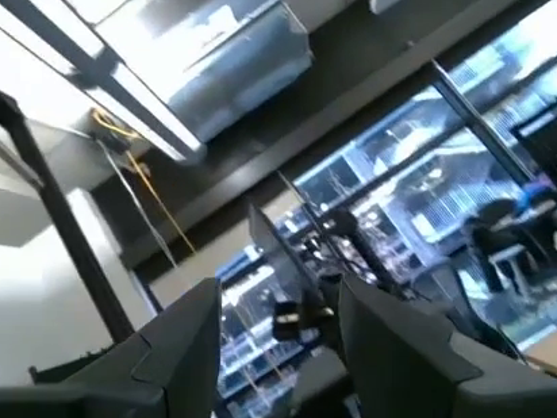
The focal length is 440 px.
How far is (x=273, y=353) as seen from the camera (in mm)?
3618

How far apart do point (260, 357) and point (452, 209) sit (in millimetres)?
1983

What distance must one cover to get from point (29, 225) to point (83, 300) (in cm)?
83.7

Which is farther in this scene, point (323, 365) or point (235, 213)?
point (235, 213)

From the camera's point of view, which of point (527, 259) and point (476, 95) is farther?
point (476, 95)

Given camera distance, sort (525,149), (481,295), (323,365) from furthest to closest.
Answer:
(481,295)
(525,149)
(323,365)

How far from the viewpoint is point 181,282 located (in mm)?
3798

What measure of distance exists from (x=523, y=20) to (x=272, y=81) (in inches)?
83.97

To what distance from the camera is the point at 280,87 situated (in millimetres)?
3713

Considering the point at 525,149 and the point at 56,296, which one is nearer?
the point at 525,149

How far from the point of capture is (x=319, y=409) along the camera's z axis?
107.5 cm

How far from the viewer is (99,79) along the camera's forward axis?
1801mm

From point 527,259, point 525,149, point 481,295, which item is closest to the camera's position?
point 525,149

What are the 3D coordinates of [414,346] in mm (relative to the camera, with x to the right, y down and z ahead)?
(22, 22, 71)

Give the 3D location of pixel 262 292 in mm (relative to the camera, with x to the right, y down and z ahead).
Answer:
(-136, 707, 3690)

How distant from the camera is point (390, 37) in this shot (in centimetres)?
375.6

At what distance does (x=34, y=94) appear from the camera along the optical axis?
2643 mm

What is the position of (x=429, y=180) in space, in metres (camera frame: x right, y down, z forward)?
(1.227, -0.230, 3.704)

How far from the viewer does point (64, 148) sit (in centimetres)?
333.9

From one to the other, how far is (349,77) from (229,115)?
1.058m

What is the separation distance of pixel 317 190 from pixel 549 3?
240.4 cm

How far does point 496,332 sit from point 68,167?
3.333m

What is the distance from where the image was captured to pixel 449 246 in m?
3.611
